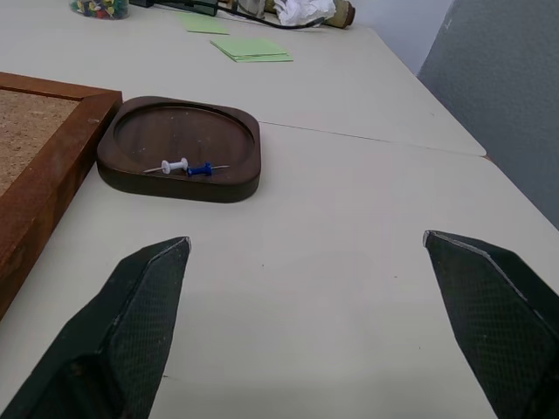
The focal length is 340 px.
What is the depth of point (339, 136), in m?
0.283
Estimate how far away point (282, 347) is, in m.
0.131
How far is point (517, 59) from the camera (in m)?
0.492
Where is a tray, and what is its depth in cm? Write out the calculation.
Pixel: (178, 149)
Endpoints: (101, 140), (261, 158)
Span in pixels = √((261 − 101)² + (158 − 140)²) = 161 px
Actual span ≈ 9.1 cm
Distance from the camera = focal length × actual span ÷ span in pixels = 340 × 9.1 ÷ 161 = 19.2 cm
